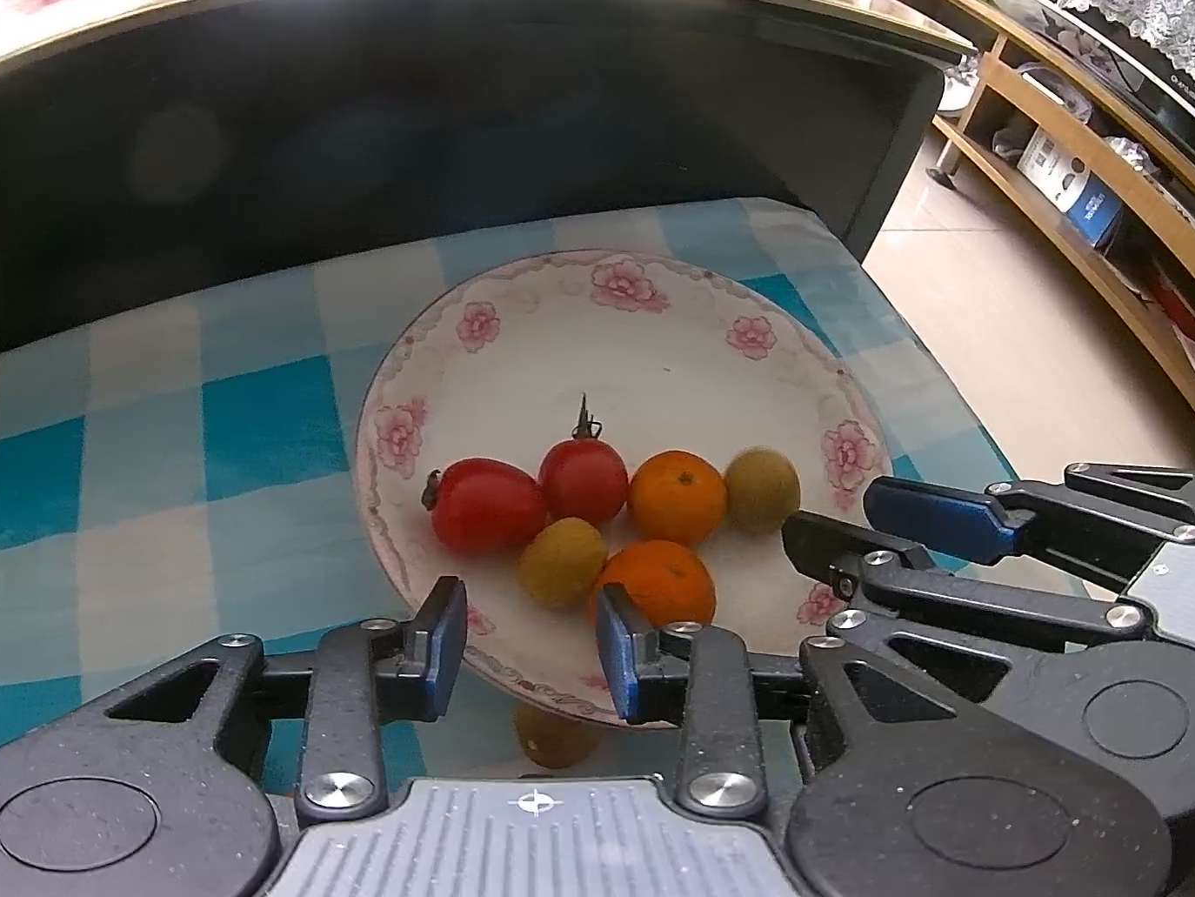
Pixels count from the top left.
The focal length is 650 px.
If the dull green-brown fruit seen at (761, 478) were shoved straight toward the small red tomato seen at (485, 505), which way would it slide in the camera's view, left or right? left
Is the dull green-brown fruit seen at (761, 478)'s center x pixel coordinate less than the small red tomato seen at (485, 505)'s? no
